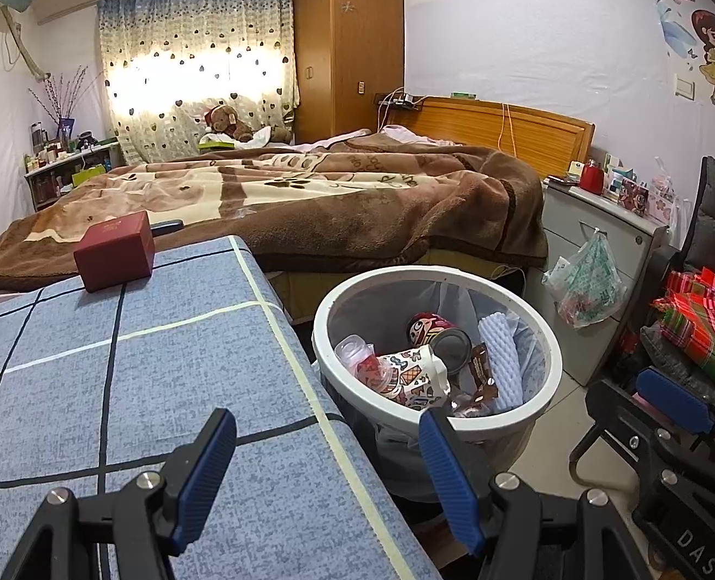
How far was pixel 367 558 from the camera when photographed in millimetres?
130

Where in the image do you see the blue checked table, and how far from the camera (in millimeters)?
(85, 387), 206 millimeters

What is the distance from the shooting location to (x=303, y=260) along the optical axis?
0.687m

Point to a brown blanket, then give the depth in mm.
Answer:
(303,202), 741 mm

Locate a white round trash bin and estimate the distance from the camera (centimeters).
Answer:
[544, 382], 24.9 centimeters

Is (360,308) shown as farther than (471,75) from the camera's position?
No

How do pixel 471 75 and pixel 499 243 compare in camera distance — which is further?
pixel 471 75

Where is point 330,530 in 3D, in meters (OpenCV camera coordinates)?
(-0.011, 0.126, 0.143)

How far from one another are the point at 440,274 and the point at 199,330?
0.899 ft

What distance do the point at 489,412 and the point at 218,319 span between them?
10.37 inches

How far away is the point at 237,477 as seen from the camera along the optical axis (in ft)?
0.543

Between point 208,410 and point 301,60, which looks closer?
point 208,410

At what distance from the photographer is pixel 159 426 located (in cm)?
18.9

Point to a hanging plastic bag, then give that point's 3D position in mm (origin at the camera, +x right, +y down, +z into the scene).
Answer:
(585, 278), at (646, -51, 795)

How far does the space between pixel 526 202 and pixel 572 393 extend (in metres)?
0.607

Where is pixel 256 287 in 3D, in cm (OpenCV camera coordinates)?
(-10.9, -0.4, 35.3)

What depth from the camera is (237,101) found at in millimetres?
2231

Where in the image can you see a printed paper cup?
(413, 376)

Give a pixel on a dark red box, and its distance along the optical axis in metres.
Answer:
(115, 259), 0.338 metres

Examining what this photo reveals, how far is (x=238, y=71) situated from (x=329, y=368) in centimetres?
272.9

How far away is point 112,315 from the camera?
29.8 centimetres

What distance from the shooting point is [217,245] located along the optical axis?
448 millimetres

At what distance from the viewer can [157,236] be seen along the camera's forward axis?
0.654 meters
